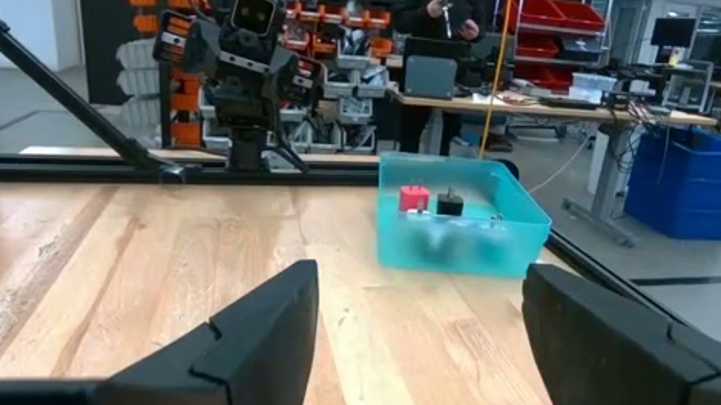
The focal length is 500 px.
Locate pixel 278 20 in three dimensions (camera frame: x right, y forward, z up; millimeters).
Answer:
(-94, 567, 209)

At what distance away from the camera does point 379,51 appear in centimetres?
226.9

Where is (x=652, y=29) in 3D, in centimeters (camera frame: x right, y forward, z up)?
(284.1, 469.0, 167.9)

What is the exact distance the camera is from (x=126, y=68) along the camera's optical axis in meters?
2.55

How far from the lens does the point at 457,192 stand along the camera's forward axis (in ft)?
2.46

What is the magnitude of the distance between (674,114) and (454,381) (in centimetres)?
288.2

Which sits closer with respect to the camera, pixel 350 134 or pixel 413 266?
pixel 413 266

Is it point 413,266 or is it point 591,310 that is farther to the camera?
point 413,266

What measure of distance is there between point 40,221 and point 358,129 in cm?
188.0

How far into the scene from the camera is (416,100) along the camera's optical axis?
223.6cm

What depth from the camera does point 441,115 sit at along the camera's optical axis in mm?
2555

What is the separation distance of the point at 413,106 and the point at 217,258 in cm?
202.4

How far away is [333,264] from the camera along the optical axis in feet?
1.72

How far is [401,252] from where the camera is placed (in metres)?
0.53

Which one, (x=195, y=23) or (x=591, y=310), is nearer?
(x=591, y=310)

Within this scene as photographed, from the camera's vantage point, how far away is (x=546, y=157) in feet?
13.94

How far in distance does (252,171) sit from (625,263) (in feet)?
7.72
